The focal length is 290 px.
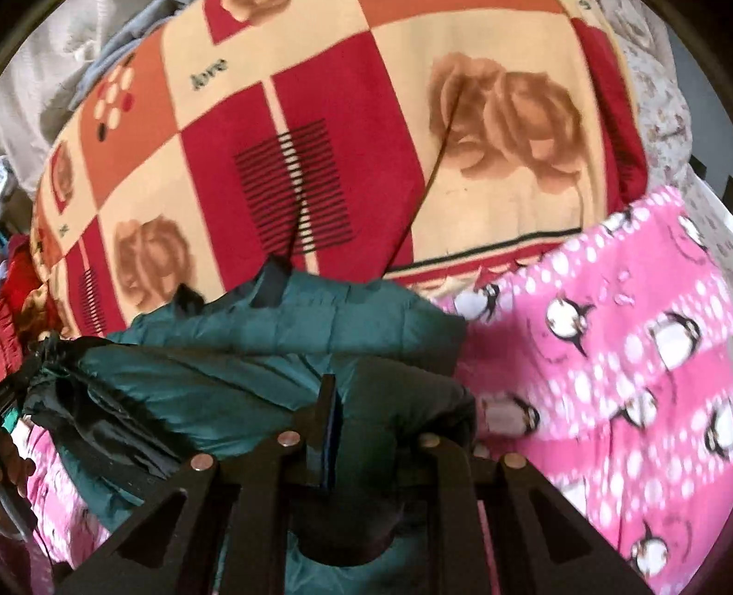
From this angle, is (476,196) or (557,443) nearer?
(557,443)

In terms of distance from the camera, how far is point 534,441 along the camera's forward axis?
0.187 metres

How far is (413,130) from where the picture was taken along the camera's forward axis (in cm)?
24.1

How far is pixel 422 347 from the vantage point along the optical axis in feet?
0.668

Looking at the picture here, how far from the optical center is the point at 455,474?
0.061m

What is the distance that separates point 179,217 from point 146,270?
0.372ft

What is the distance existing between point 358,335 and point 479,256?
0.497ft

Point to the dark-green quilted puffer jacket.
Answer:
(255, 366)

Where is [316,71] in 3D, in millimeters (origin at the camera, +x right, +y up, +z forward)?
(-49, 238, 225)

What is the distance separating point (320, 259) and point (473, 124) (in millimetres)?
223

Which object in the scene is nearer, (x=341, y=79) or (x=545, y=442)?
(x=545, y=442)

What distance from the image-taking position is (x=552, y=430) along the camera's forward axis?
182mm

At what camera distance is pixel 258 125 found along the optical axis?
25.3 centimetres

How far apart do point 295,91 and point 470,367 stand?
12.92 inches

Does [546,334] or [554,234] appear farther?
[554,234]

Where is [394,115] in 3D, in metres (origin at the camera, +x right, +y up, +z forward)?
(0.029, 0.179, 0.239)

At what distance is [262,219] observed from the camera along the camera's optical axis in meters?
0.289

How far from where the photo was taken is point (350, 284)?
0.278 m
